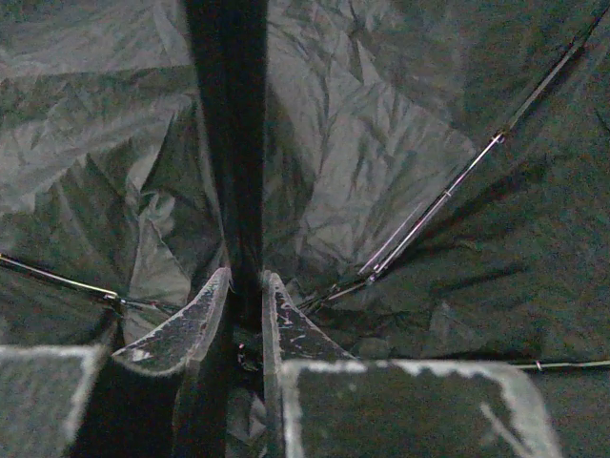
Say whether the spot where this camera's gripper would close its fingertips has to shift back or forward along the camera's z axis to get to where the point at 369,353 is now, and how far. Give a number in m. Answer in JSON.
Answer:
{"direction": "forward", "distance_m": 0.119}

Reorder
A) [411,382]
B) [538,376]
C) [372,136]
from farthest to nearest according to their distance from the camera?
[372,136] → [538,376] → [411,382]

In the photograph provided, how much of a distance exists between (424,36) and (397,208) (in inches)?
5.81

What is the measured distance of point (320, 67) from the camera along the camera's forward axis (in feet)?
1.10

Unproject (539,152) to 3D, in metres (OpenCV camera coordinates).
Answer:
(0.160, -0.052, 0.295)

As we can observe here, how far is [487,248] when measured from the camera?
27.8 cm

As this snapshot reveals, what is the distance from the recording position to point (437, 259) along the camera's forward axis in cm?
28.0

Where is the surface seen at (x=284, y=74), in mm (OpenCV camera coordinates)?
(-17, -125, 334)

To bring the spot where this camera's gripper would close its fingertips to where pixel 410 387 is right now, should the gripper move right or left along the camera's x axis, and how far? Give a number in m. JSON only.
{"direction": "right", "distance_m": 0.028}

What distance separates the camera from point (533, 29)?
1.047ft

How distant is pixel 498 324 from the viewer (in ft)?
0.87

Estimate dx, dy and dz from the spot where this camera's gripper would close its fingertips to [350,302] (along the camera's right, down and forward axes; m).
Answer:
(0.049, 0.030, 0.126)

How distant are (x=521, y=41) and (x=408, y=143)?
117 millimetres

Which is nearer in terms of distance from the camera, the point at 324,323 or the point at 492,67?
the point at 324,323

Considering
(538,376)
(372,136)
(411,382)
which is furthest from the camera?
(372,136)

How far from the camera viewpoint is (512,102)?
30.9 cm

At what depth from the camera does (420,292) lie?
27.7 centimetres

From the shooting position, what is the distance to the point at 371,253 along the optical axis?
0.28 m

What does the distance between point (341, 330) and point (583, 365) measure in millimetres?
143

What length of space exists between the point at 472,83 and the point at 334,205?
139mm

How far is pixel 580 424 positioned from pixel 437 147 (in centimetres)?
18.9

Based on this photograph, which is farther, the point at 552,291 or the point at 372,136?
the point at 372,136

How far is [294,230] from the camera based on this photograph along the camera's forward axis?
29.5cm

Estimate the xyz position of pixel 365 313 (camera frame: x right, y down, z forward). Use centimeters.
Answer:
(3.9, 5.5, 27.4)

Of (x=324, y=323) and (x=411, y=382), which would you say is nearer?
(x=411, y=382)

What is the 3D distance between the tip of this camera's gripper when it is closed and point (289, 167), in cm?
17.8

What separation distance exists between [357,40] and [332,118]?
75 millimetres
